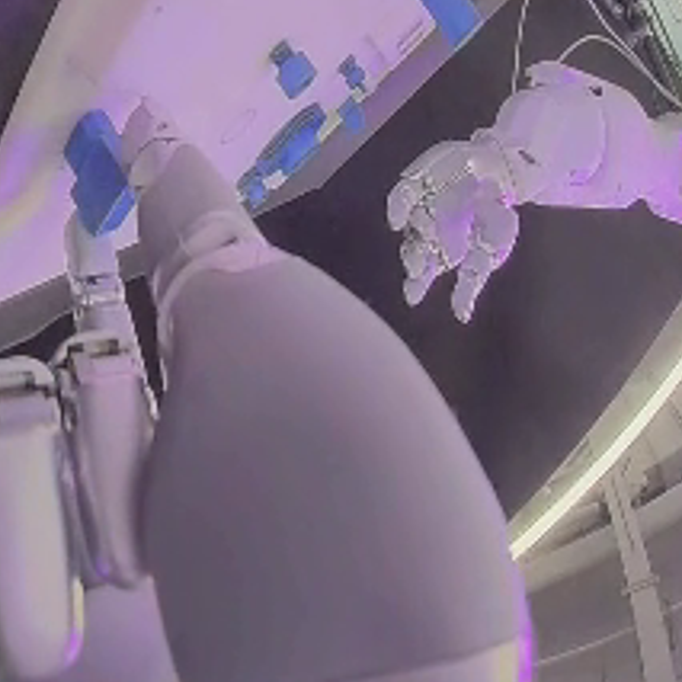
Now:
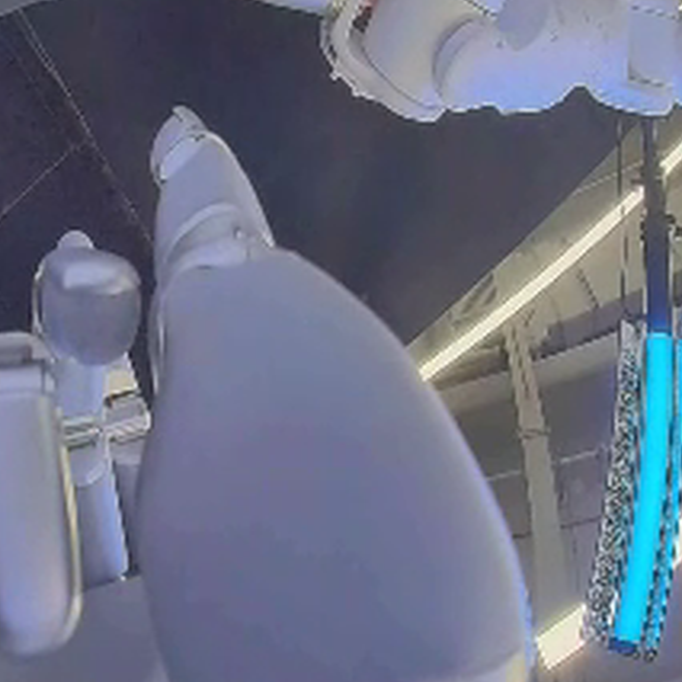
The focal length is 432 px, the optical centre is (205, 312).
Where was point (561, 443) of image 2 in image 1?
[670, 590]
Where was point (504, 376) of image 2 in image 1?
[606, 531]
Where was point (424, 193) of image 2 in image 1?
[524, 366]
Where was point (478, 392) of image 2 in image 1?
[581, 552]
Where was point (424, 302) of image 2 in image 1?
[526, 474]
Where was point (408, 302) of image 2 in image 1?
[512, 477]
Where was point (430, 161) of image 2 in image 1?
[528, 334]
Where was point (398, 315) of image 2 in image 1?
[505, 488]
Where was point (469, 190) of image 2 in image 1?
[565, 355]
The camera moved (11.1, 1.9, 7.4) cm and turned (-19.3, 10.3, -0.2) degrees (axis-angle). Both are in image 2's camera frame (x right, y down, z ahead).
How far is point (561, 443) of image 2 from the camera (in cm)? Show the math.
Same point in image 1: (670, 590)
Lens distortion: too large to triangulate
Depth ≈ 218.7 cm
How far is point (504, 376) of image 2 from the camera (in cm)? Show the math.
Same point in image 1: (606, 531)
Lens distortion: too large to triangulate
Depth ≈ 241.8 cm
